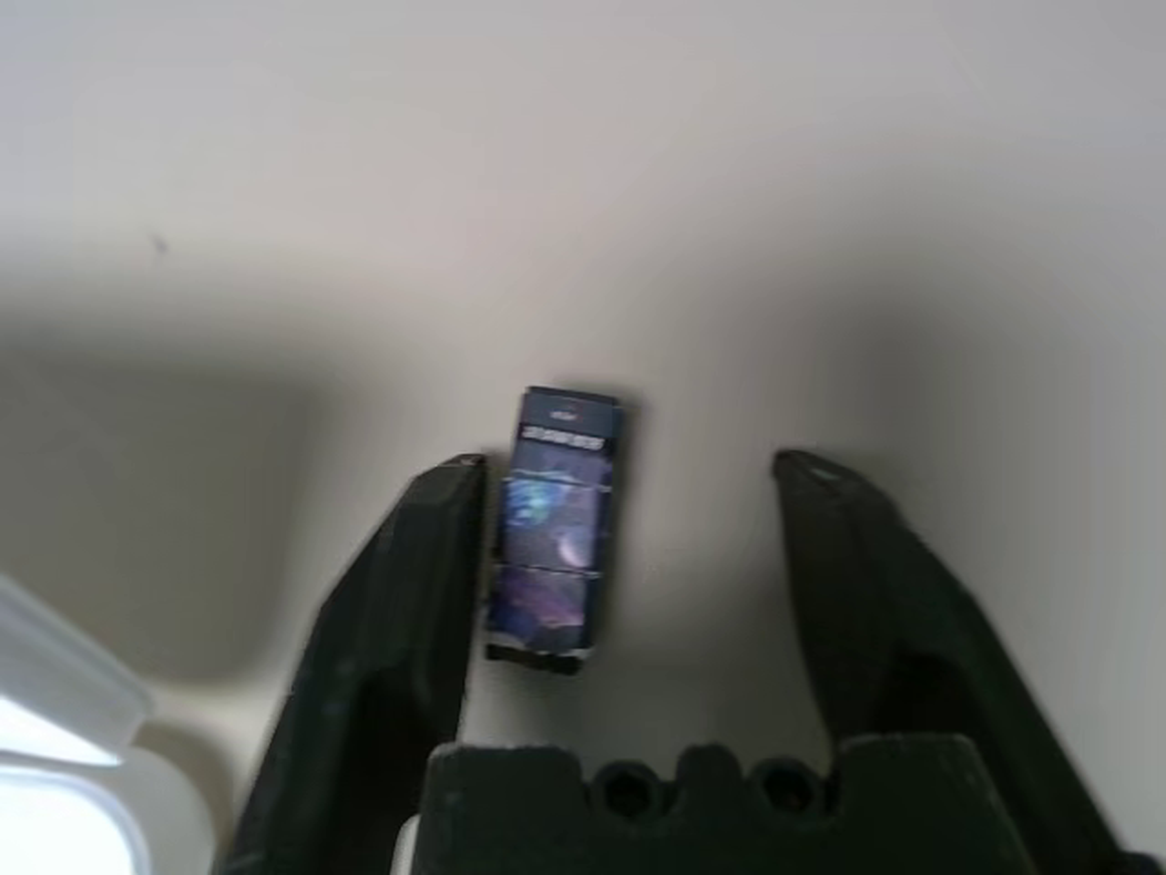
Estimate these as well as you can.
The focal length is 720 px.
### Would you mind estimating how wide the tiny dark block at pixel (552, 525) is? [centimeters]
2 cm

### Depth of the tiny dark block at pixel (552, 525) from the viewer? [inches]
4 in

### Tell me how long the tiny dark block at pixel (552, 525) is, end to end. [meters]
0.04 m

